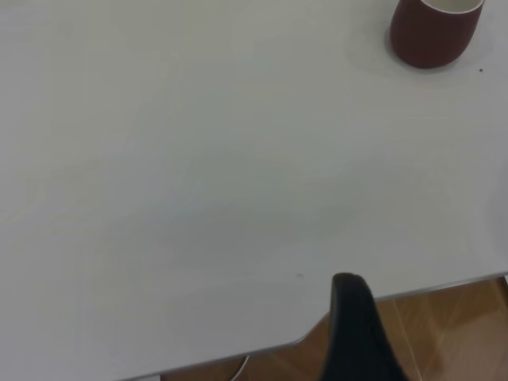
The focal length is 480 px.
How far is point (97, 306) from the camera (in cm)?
47.3
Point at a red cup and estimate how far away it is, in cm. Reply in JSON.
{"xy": [432, 31], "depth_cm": 54.2}
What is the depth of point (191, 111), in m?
0.571
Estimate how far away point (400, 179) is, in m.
0.534
